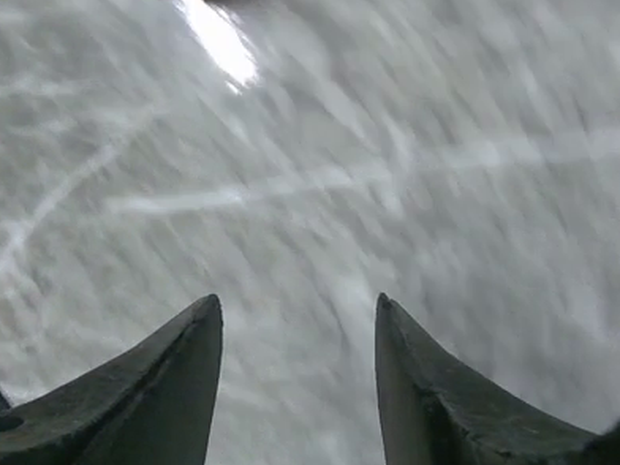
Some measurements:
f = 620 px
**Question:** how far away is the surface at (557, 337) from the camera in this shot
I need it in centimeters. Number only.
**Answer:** 22.9

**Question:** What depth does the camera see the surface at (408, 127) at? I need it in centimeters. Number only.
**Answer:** 22.1

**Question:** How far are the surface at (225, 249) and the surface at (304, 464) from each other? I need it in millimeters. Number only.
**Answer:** 100

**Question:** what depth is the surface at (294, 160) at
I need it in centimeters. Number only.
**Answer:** 23.3

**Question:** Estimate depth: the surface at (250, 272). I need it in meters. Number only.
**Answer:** 0.249

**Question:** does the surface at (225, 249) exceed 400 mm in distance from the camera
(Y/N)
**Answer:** N

